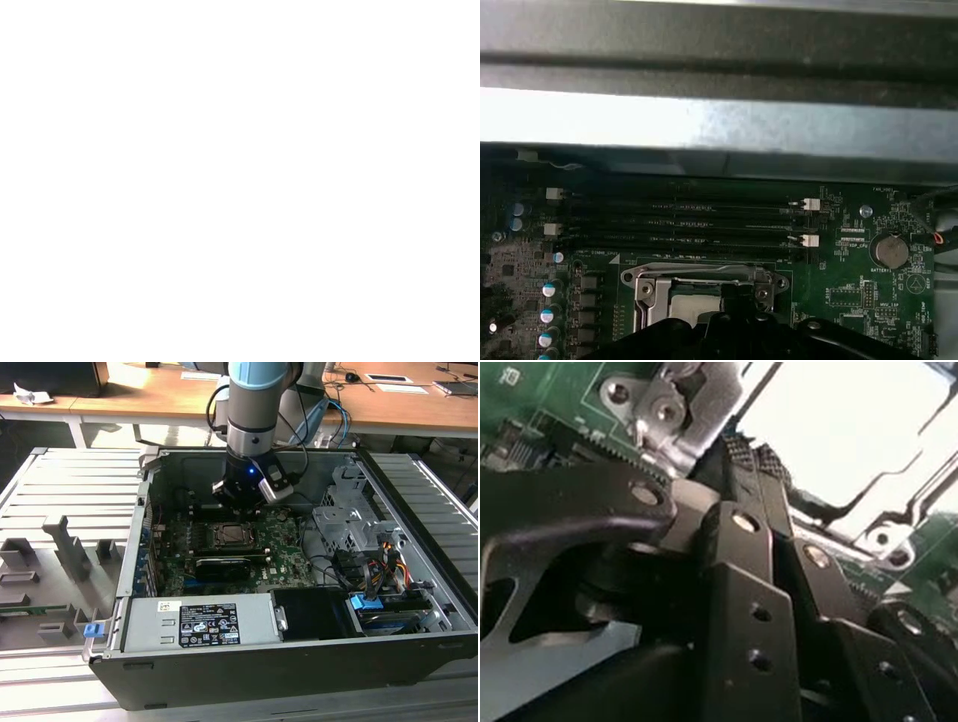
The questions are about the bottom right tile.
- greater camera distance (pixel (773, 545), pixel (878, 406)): Pixel (878, 406).
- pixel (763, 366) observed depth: 15.6 cm.
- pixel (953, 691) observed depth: 10.6 cm.
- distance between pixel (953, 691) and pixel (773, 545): 4.2 cm.
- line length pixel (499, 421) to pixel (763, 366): 7.2 cm.
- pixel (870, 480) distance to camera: 17.4 cm.
